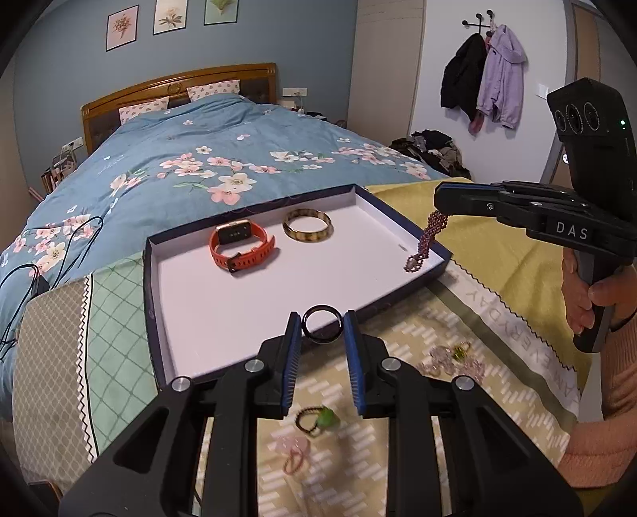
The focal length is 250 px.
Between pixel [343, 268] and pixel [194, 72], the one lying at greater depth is pixel [194, 72].
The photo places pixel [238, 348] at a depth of 0.182 m.
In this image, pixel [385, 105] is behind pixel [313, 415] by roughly 1.777 m.
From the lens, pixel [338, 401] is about 0.156 m away.
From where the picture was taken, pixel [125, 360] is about 0.150 m away.
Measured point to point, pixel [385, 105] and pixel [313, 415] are 2.413 m apart.
